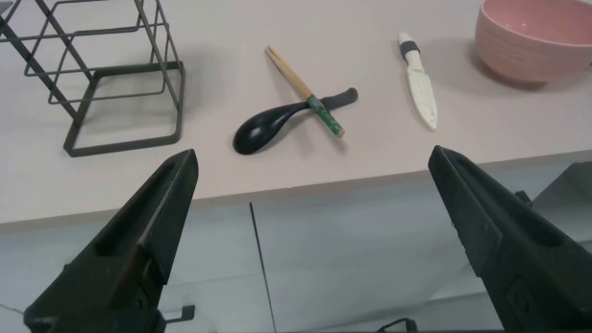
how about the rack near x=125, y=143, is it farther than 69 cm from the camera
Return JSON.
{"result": false}
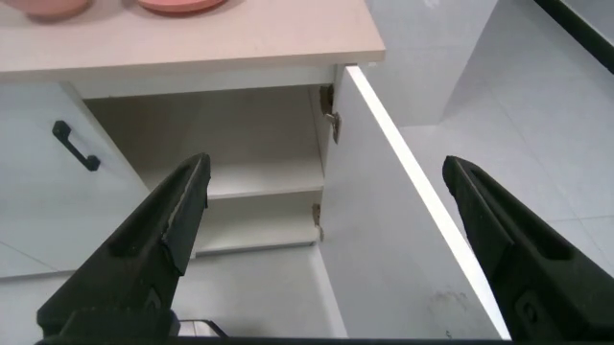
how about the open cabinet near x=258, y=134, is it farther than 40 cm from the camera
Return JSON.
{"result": true}
